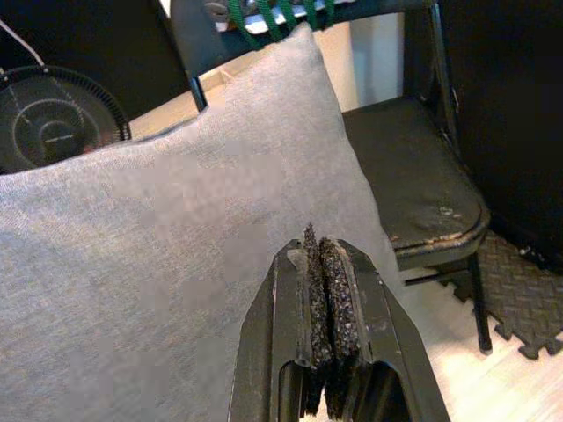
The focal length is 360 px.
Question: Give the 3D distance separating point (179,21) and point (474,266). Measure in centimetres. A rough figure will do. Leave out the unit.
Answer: 64

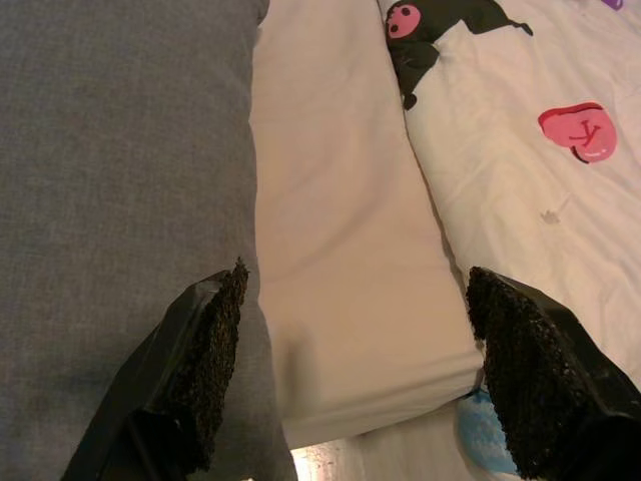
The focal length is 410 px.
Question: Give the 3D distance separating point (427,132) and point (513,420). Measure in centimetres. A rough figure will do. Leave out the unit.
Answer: 33

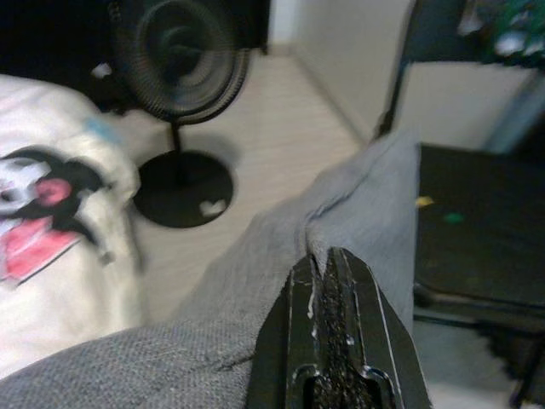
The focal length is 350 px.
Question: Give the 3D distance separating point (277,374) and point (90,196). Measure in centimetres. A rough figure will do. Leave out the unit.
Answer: 52

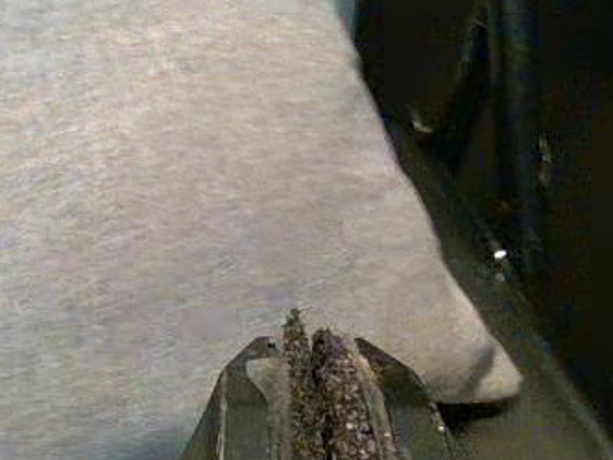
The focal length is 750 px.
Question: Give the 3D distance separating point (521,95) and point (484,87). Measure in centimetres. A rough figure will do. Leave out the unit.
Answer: 3

